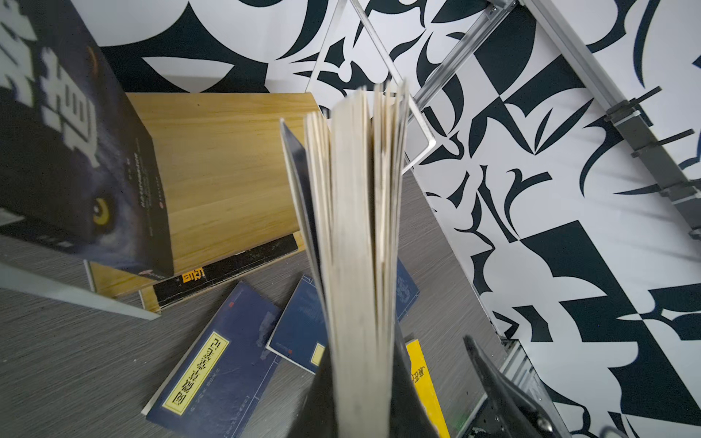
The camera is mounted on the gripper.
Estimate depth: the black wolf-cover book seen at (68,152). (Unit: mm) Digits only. 124
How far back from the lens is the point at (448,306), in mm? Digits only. 648
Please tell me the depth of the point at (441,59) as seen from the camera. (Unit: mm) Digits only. 665
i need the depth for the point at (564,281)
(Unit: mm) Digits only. 598
